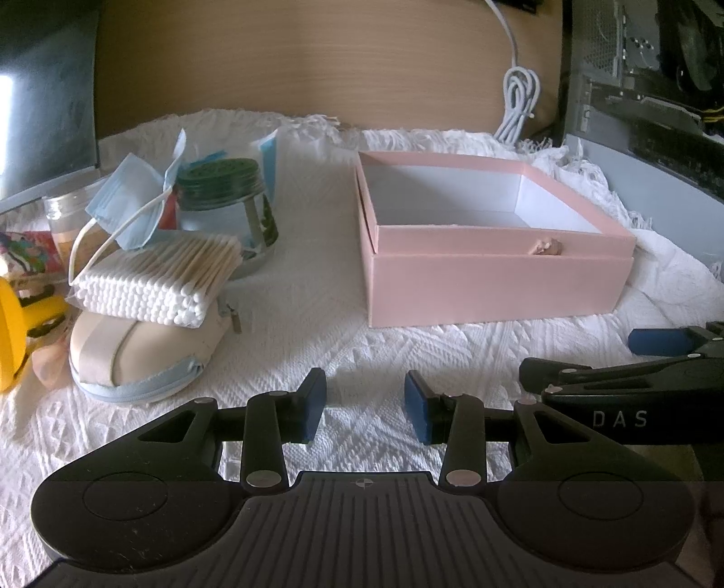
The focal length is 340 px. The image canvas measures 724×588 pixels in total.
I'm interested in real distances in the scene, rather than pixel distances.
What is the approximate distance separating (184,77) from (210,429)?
16.96 inches

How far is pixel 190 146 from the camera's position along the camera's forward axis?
31.4cm

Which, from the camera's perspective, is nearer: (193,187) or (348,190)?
(193,187)

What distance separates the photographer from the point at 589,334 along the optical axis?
199mm

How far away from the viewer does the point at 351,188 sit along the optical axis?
1.204 ft

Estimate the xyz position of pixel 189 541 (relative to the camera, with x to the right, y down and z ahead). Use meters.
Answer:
(-0.028, 0.039, 0.040)

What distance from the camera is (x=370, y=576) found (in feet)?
0.123

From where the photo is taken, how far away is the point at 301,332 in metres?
0.197

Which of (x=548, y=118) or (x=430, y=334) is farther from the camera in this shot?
(x=548, y=118)

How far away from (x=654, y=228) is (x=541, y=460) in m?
0.309

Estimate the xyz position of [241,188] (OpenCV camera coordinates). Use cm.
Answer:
(-8.4, -7.8, 21.7)

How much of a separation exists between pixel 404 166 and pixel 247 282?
0.204 meters

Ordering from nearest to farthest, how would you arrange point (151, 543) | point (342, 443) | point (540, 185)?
point (151, 543) → point (342, 443) → point (540, 185)

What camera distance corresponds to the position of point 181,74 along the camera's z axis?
12.18 inches

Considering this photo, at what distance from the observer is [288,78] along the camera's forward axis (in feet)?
1.128

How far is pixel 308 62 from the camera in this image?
0.336 meters

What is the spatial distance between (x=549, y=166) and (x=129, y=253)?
1.256 ft

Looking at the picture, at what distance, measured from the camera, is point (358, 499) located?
5.5cm

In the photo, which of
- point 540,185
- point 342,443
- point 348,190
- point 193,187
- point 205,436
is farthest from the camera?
point 348,190

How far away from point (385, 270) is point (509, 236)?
7.3 cm

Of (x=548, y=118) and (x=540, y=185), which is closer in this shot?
(x=540, y=185)

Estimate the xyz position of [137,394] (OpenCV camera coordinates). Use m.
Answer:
(-0.106, 0.044, 0.131)

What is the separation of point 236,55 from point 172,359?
0.375 meters
